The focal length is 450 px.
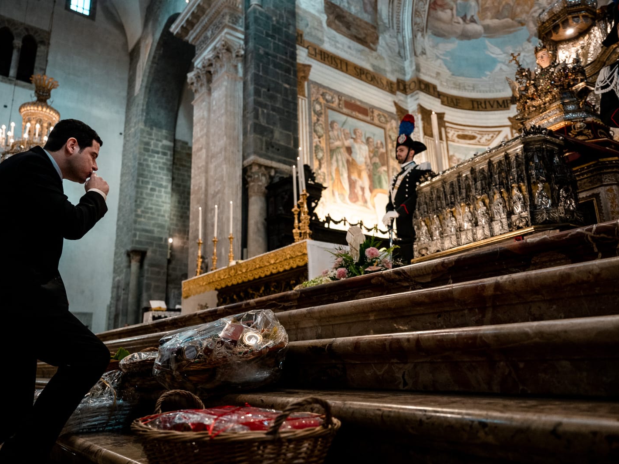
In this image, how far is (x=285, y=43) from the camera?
975 cm

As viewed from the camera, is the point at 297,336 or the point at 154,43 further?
the point at 154,43

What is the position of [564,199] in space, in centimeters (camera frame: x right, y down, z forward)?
(213, -27, 379)

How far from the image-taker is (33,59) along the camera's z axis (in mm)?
14393

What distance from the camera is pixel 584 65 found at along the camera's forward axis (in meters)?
7.28

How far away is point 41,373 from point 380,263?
3.67 meters

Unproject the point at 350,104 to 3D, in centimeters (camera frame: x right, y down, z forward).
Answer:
(98, -310, 1093)

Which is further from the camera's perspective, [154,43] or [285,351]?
[154,43]

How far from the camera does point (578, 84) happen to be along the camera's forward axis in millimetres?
6229

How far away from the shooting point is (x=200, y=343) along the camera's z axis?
2.03 meters

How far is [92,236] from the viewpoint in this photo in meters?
14.0

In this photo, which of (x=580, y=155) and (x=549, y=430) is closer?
(x=549, y=430)

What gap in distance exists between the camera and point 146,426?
1.29 m

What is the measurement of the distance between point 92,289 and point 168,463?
13973mm

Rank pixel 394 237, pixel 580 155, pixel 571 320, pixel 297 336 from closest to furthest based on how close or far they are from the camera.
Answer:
pixel 571 320 → pixel 297 336 → pixel 580 155 → pixel 394 237

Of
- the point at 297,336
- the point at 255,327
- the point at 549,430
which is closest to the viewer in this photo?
the point at 549,430

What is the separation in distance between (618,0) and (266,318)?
139 inches

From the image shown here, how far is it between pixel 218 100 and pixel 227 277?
4396 millimetres

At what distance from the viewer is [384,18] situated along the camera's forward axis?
1257 centimetres

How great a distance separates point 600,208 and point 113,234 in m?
13.5

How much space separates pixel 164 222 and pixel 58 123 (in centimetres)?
1215

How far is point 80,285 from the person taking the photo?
1349 centimetres

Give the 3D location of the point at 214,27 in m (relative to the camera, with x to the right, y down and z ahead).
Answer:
(-1.99, -4.31, 9.47)
